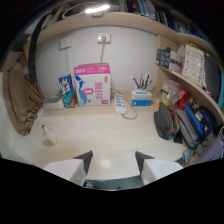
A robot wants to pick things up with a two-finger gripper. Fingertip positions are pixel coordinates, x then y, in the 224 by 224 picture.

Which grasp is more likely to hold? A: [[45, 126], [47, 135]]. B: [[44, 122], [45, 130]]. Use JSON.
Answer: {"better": "A", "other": "finger_hits_object"}

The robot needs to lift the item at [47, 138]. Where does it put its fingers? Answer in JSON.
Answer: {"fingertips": [[42, 135], [51, 127]]}

